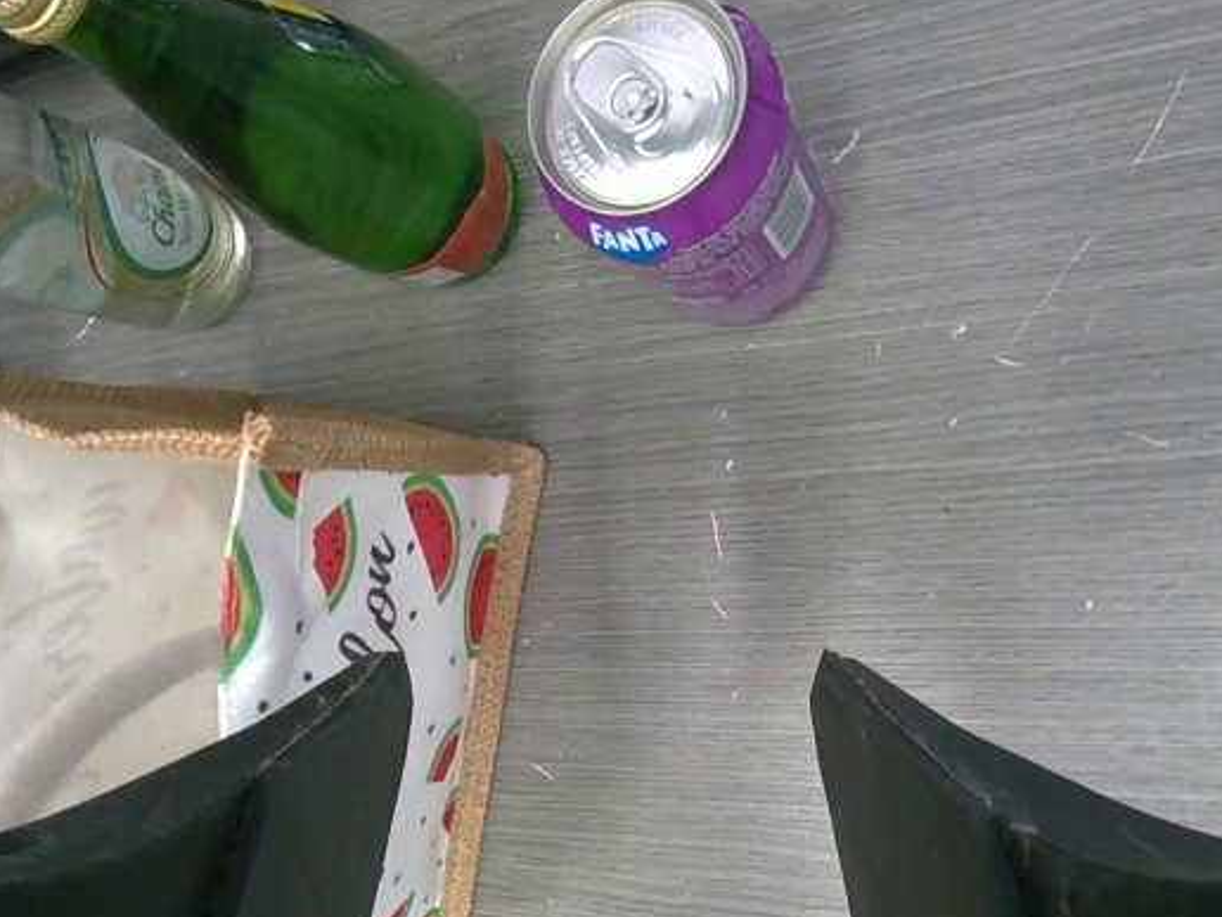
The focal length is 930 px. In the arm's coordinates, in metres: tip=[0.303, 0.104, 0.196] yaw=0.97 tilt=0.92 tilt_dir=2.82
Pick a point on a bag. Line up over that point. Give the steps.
Bag: at (121, 572)
Going straight down, the gripper lands at: (802, 616)
Offset right in the image ≈ -0.239 m
Offset up in the image ≈ 0.016 m
Image right, in the arm's axes = (cos(yaw), sin(yaw)) = (cos(0.97), sin(0.97)) = (0.565, 0.825)
Image up, in the arm's axes = (-sin(yaw), cos(yaw)) = (-0.825, 0.565)
Move = offset right × image right + offset up × image up = -0.239 × (0.565, 0.825) + 0.016 × (-0.825, 0.565) = (-0.148, -0.188) m
Goal = tip + move = (0.303, 0.104) + (-0.148, -0.188) = (0.155, -0.084) m
Distance to move = √((-0.148)² + (-0.188)²) = 0.239 m
Lined up before the move (within 0.02 m)? 0.239 ≥ 0.02, so no
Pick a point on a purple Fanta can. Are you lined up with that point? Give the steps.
Purple Fanta can: at (678, 169)
Going straight down, the gripper lands at: (802, 616)
Offset right in the image ≈ -0.008 m
Offset up in the image ≈ 0.109 m
Image right, in the arm's axes = (cos(yaw), sin(yaw)) = (cos(0.97), sin(0.97)) = (0.565, 0.825)
Image up, in the arm's axes = (-sin(yaw), cos(yaw)) = (-0.825, 0.565)
Move = offset right × image right + offset up × image up = -0.008 × (0.565, 0.825) + 0.109 × (-0.825, 0.565) = (-0.094, 0.055) m
Goal = tip + move = (0.303, 0.104) + (-0.094, 0.055) = (0.209, 0.159) m
Distance to move = √((-0.094)² + 0.055²) = 0.109 m
Lined up (within 0.02 m)? 0.109 ≥ 0.02, so no
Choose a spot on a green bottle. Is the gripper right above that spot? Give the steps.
Green bottle: at (316, 122)
Going straight down, the gripper lands at: (802, 616)
Offset right in the image ≈ -0.112 m
Offset up in the image ≈ 0.139 m
Image right, in the arm's axes = (cos(yaw), sin(yaw)) = (cos(0.97), sin(0.97)) = (0.565, 0.825)
Image up, in the arm's axes = (-sin(yaw), cos(yaw)) = (-0.825, 0.565)
Move = offset right × image right + offset up × image up = -0.112 × (0.565, 0.825) + 0.139 × (-0.825, 0.565) = (-0.178, -0.014) m
Goal = tip + move = (0.303, 0.104) + (-0.178, -0.014) = (0.125, 0.090) m
Distance to move = √((-0.178)² + (-0.014)²) = 0.179 m
Lined up (within 0.02 m)? 0.179 ≥ 0.02, so no
